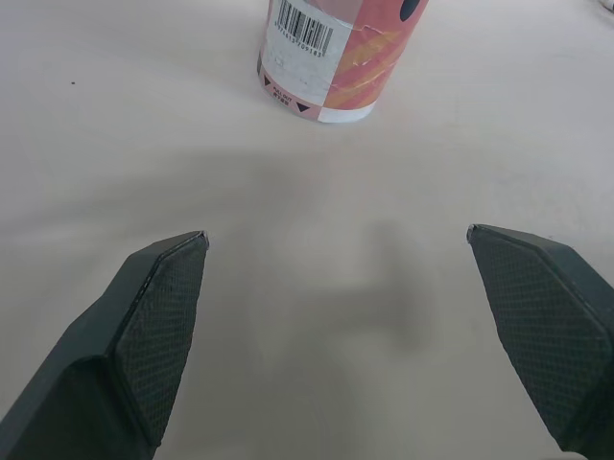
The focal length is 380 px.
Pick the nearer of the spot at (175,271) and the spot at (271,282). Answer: Looks like the spot at (175,271).
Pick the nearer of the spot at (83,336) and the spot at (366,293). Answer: Looks like the spot at (83,336).
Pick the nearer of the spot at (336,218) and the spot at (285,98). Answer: Looks like the spot at (336,218).
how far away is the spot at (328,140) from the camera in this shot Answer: 174mm or so.
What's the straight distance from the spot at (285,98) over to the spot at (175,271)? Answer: About 124mm, straight-line.
